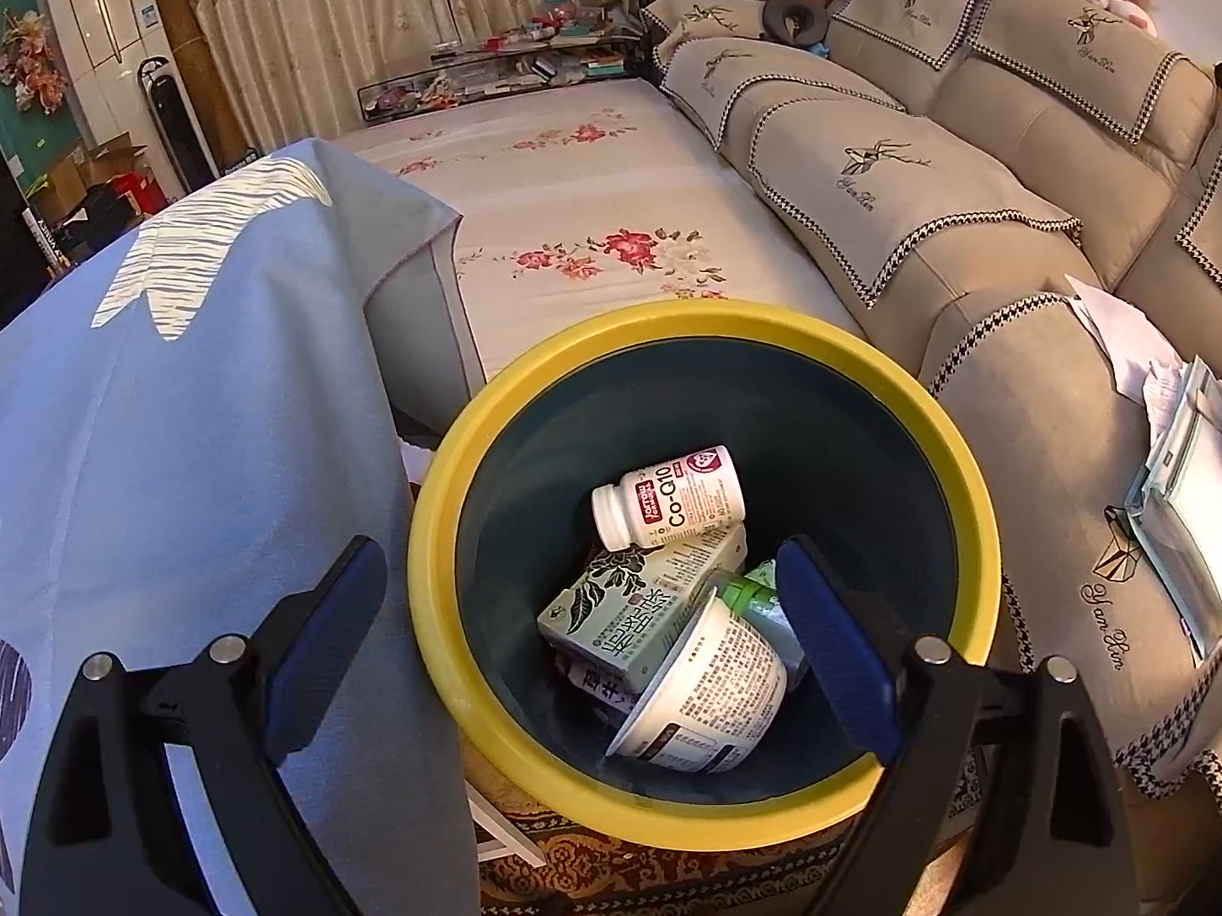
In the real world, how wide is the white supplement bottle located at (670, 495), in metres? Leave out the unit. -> 0.044
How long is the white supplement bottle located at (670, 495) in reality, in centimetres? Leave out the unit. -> 8.3
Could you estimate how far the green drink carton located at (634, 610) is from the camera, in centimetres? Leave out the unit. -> 26.6
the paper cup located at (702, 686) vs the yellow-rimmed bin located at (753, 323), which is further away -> yellow-rimmed bin
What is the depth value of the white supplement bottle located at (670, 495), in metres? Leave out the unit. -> 0.276
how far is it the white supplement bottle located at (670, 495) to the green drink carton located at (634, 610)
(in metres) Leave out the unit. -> 0.066
